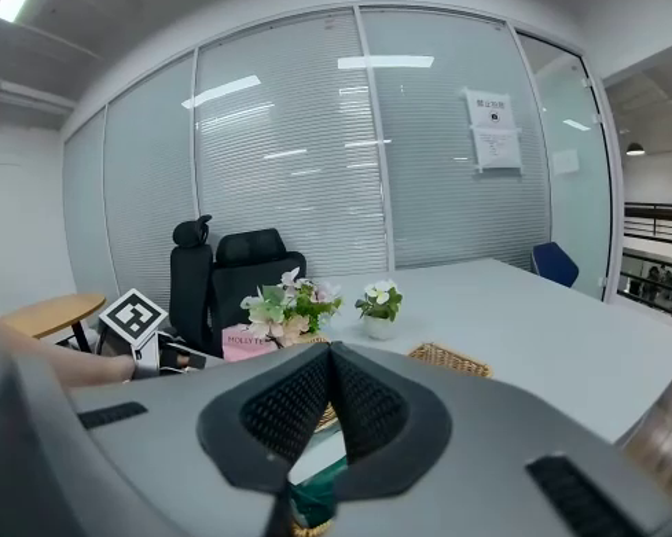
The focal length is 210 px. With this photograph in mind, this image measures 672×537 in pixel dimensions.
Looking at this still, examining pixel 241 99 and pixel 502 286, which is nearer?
pixel 502 286

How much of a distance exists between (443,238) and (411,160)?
450 mm

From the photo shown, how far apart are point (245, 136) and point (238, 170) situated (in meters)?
0.203

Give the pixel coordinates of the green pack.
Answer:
(319, 488)

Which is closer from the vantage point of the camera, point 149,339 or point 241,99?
point 149,339

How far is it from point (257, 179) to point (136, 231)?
1078 mm

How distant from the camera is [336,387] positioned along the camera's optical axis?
105 mm

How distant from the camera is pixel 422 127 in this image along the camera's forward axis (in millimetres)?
909

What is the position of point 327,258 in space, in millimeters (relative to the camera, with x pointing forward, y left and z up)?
(1097, 43, 50)

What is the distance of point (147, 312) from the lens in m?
0.211

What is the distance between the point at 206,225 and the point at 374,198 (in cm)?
91.6

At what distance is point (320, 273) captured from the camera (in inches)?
43.99

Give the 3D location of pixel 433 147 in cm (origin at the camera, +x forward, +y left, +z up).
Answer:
(93.1, -52.6, 62.8)

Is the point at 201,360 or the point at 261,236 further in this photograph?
the point at 261,236

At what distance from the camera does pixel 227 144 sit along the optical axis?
3.211 ft

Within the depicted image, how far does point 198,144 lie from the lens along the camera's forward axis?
0.985 meters

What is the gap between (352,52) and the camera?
807 millimetres

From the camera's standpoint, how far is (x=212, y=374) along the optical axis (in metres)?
0.073
